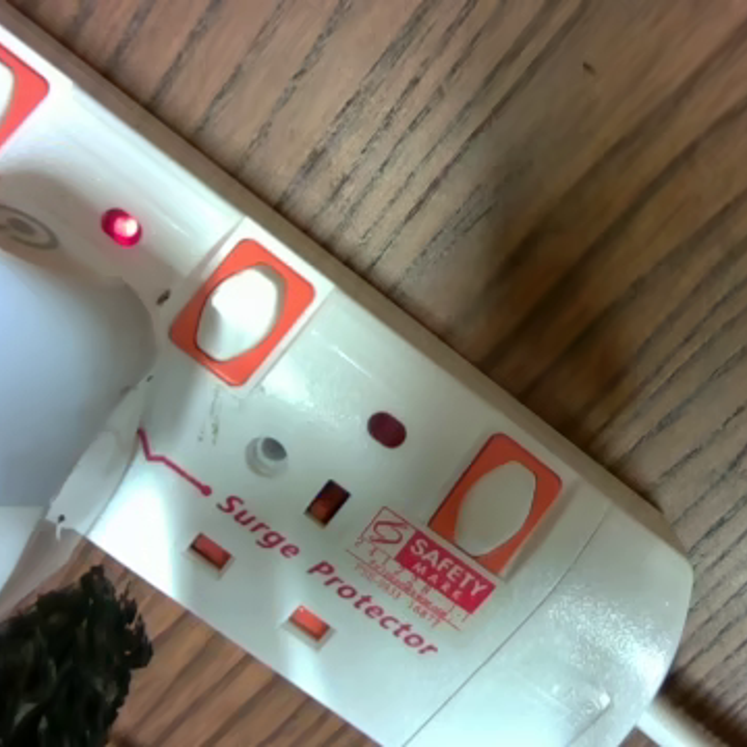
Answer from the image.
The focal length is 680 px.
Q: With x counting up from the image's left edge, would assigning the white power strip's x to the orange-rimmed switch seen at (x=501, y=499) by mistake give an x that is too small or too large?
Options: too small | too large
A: too small
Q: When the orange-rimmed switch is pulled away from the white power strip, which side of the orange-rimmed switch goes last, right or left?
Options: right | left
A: left
